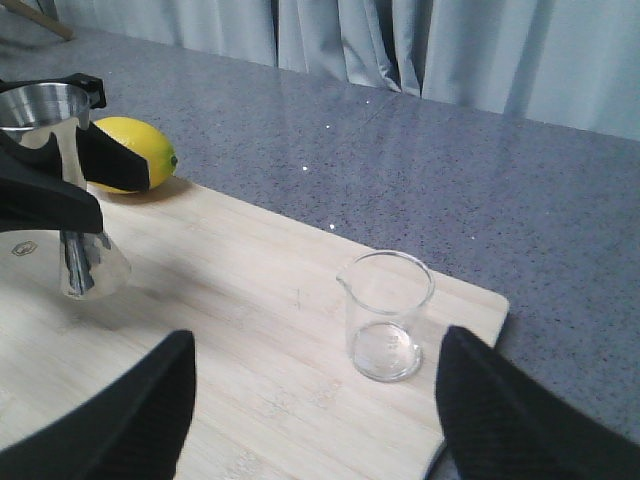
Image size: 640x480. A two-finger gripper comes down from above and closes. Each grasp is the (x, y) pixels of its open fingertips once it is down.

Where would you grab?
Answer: [[318, 307], [448, 323]]

